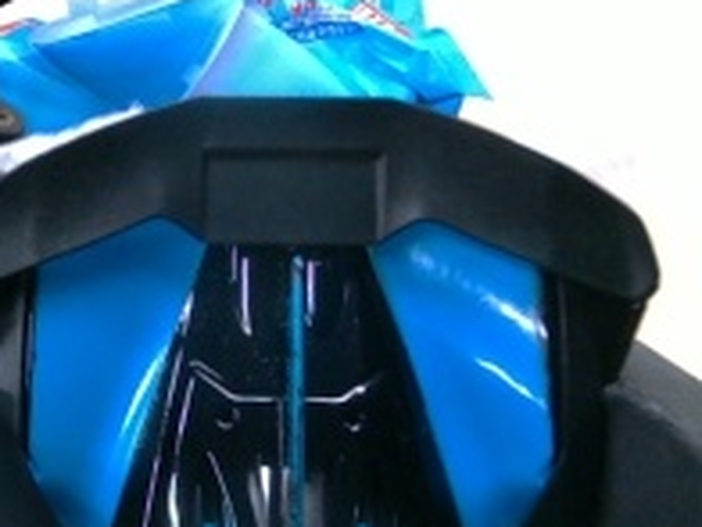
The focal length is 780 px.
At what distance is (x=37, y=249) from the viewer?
0.065 m

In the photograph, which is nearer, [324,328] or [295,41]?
[324,328]

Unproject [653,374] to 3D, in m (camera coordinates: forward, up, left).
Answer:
(0.086, -0.012, -0.030)

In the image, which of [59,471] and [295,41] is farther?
[295,41]

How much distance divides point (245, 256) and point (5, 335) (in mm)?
24

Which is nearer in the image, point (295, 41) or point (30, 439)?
point (30, 439)

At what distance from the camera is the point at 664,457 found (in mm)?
75

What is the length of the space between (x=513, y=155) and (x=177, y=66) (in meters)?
0.218

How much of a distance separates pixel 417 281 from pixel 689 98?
0.282 m

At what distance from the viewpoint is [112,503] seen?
0.226 feet

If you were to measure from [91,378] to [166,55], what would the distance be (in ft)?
0.724

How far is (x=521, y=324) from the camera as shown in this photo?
0.077 meters

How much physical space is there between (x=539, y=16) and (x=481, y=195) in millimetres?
334

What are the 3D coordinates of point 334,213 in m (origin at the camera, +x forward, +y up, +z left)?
(0.072, 0.004, 0.002)

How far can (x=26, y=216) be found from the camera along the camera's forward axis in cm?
6.5

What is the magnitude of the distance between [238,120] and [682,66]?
30.9 cm

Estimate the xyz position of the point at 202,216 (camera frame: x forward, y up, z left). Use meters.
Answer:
(0.068, 0.004, 0.013)

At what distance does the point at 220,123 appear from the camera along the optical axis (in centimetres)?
6.8

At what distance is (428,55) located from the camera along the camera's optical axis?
277 millimetres

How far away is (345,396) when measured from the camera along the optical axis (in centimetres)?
7.7

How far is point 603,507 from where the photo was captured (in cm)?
8.3
